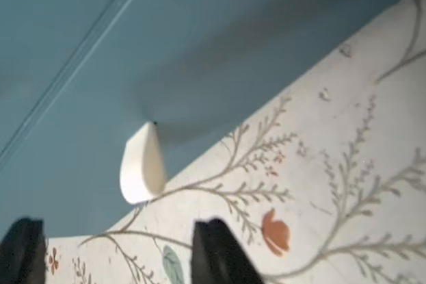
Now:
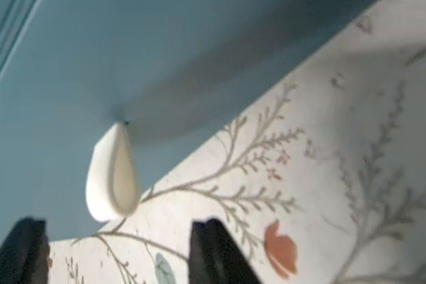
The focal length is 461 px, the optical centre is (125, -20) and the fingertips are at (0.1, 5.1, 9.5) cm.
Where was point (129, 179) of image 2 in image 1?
[158, 167]
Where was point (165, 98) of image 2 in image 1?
[189, 104]
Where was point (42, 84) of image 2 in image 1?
[96, 94]
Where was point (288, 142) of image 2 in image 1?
[284, 144]
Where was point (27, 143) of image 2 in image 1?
[78, 136]
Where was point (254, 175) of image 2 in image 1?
[254, 173]
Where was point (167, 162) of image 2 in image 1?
[180, 163]
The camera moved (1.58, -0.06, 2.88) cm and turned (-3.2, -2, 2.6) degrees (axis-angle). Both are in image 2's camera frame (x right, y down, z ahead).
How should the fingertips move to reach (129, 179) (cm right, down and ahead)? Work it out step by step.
Match in image 1: (158, 167)
Lens distortion: small
Without the rotation = (158, 167) rotated by (3.2, 2, -2.6) degrees = (181, 136)
Parallax in x = 181 − 129 = 52 px
Pixels from centre = 181 − 125 = 56 px
Depth = (focal length × move right − pixels from centre × move ahead) / parallax = (461 × 1.58 − 56 × 2.88) / 52 = (728.38 − 161.28) / 52 = 567.1 / 52 = 10.9 cm
Right of the camera ≈ 0.1 cm
Down from the camera ≈ 4.4 cm
Offset = (right, down, depth) − fingertips = (0.1, 4.4, 10.9) − (0.1, 5.1, 9.5) = (0.0, -0.7, 1.4) cm
Between the fingers? no
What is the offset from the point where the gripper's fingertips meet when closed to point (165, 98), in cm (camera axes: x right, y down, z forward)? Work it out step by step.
Match in image 1: (189, 104)
Lens distortion: small
Without the rotation = (189, 104) rotated by (3.2, 2, -2.6) degrees = (209, 74)
Parallax in x = 209 − 165 = 44 px
Pixels from centre = 209 − 125 = 84 px
Depth = (focal length × move right − pixels from centre × move ahead) / parallax = (461 × 1.58 − 84 × 2.88) / 44 = (728.38 − 241.92) / 44 = 486.46 / 44 = 11.1 cm
Right of the camera ≈ 1.0 cm
Down from the camera ≈ 2.6 cm
Offset = (right, down, depth) − fingertips = (1.0, 2.6, 11.1) − (0.1, 5.1, 9.5) = (0.9, -2.5, 1.6) cm
Between the fingers? no
